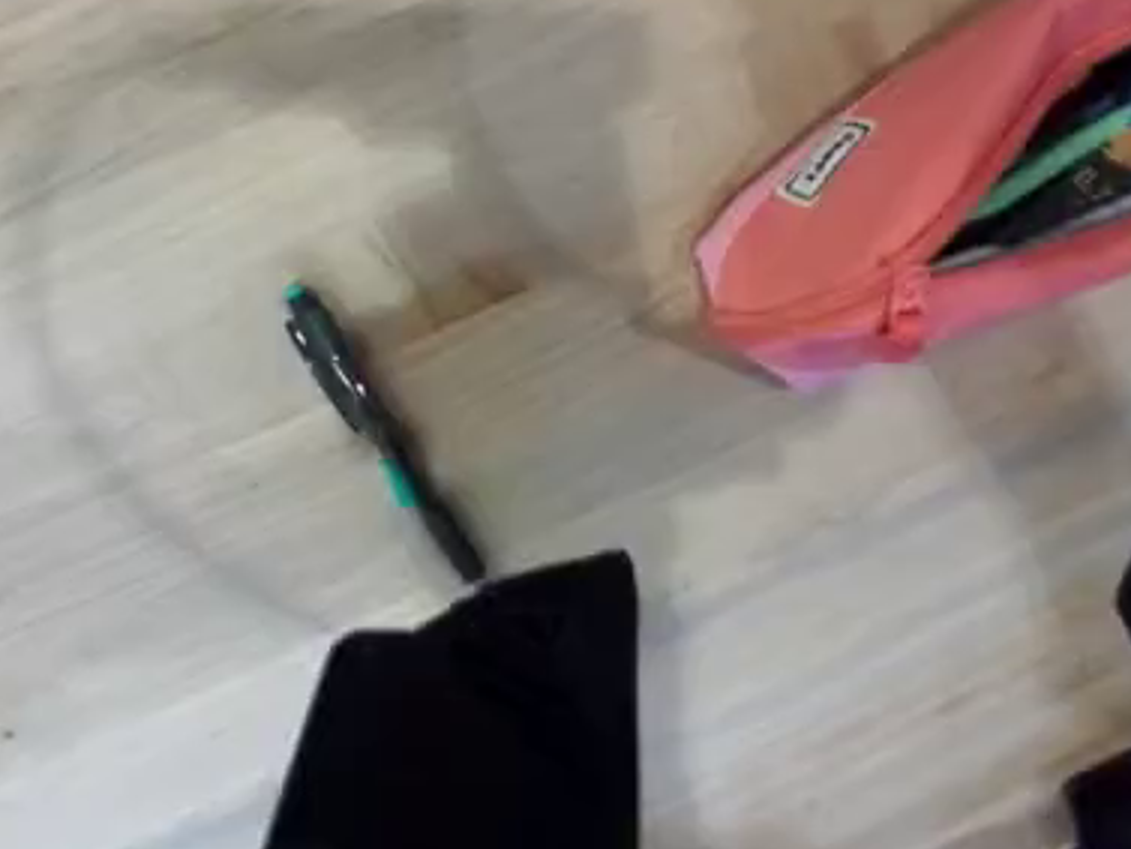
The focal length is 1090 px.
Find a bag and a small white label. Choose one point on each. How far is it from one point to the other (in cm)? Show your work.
Bag: at (859, 265), depth ≈ 35.1 cm
Small white label: at (811, 178), depth ≈ 38.5 cm
Offset across the image ≈ 3.9 cm
Depth offset = 38.5 - 35.1 = 3.4 cm
Straight-line distance = √(offset across the image² + depth offset²) = √(3.9² + 3.4²) = 5.2 cm
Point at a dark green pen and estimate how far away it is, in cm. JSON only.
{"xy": [319, 334], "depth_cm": 39.8}
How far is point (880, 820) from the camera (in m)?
0.516
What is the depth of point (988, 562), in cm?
49.2
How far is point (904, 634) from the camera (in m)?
0.493
